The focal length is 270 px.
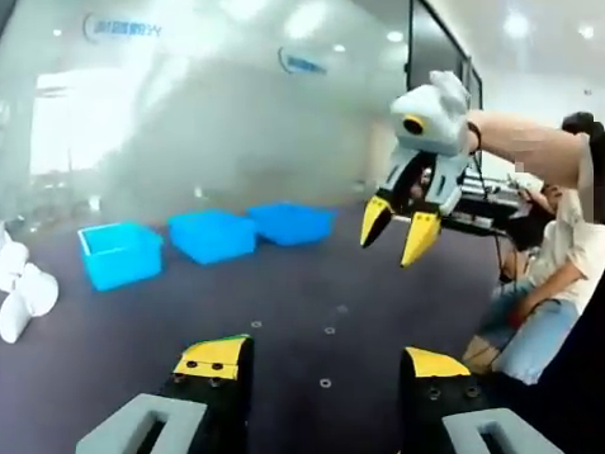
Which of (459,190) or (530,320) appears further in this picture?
(530,320)

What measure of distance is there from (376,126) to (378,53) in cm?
39.1

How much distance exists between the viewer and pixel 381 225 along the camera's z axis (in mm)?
295

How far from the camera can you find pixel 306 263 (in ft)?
1.427

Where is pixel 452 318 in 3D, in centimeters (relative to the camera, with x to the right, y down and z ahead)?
(16.6, 10.4, 25.5)

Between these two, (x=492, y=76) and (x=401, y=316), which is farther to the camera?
(x=492, y=76)

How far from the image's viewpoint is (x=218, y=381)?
0.071 meters

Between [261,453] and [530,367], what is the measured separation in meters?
0.921

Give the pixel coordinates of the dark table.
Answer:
(103, 351)

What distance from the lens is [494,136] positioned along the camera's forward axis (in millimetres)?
274

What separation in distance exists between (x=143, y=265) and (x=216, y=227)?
0.231 metres

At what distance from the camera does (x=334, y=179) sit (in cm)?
108.3

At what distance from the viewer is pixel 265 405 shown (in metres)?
0.156

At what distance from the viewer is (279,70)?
2.595 feet

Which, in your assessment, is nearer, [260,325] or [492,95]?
[260,325]

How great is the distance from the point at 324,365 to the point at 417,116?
0.813ft

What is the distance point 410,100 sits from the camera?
0.237 m

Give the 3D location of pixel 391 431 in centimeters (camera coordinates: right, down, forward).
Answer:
(5.3, 13.1, 12.8)
